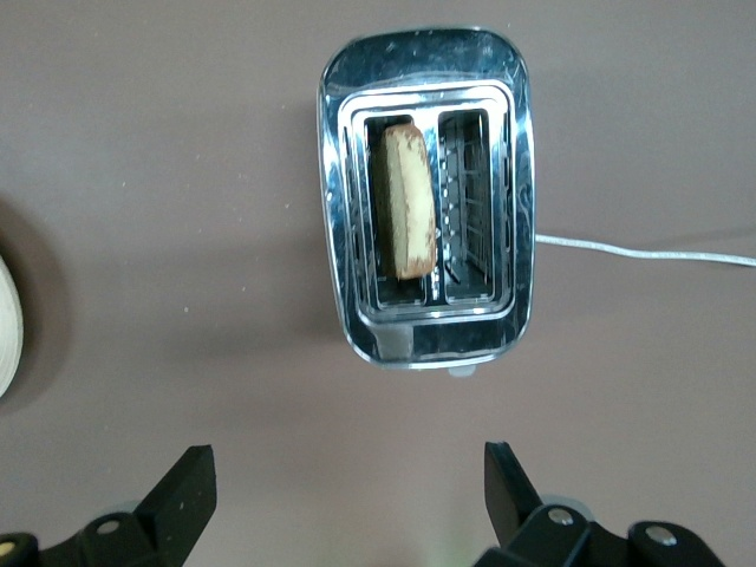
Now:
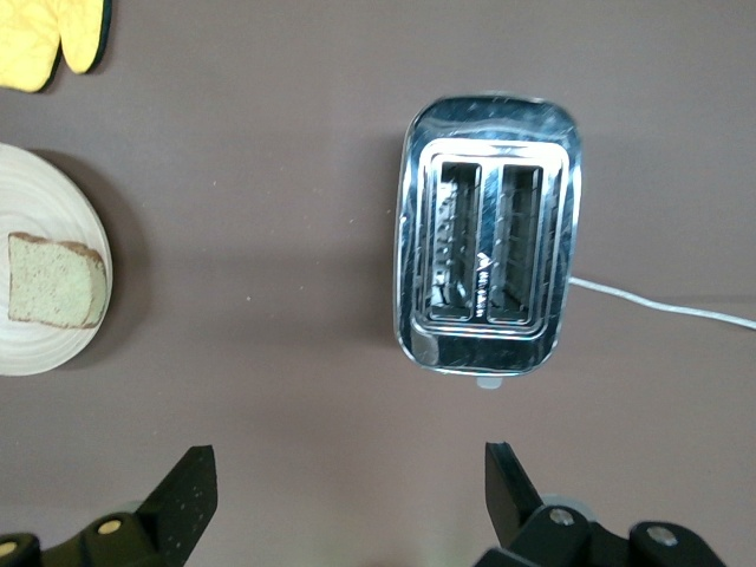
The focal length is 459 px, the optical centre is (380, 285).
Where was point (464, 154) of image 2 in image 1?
[390, 106]
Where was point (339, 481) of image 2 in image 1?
[320, 491]
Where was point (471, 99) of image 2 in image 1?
[388, 37]
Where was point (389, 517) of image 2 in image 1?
[380, 521]
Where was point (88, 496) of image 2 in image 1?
hidden
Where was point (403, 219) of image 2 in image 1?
[329, 195]
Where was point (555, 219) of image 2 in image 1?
[509, 171]
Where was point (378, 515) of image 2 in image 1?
[368, 520]
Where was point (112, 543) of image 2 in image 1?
on the gripper
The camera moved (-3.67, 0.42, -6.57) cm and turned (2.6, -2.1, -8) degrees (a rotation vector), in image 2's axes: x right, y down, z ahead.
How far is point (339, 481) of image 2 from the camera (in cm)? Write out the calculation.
Same point in image 1: (320, 491)
Lens distortion: small
With the camera's turn undone = (320, 491) rotated by (-2.6, 2.1, 8) degrees = (306, 506)
Shift in x = 306 - 339 = -33 px
Pixels from centre = 306 - 380 = -74 px
Depth = (focal length * move right - pixels from centre * move ahead) / shift = (459 * (-3.67) - (-74) * (-6.57)) / (-33) = (-1684.53 - 486.18) / (-33) = -2170.71 / (-33) = 65.8 cm
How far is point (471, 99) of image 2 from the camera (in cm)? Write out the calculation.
Same point in image 1: (388, 37)
Lens distortion: small
With the camera's turn undone = (388, 37) rotated by (-2.6, 2.1, 8) degrees = (437, 67)
Shift in x = 437 - 471 = -34 px
Pixels from centre = 437 - 380 = 57 px
Depth = (focal length * move right - pixels from centre * move ahead) / shift = (459 * (-3.67) - 57 * (-6.57)) / (-34) = (-1684.53 - (-374.49)) / (-34) = -1310.04 / (-34) = 38.5 cm
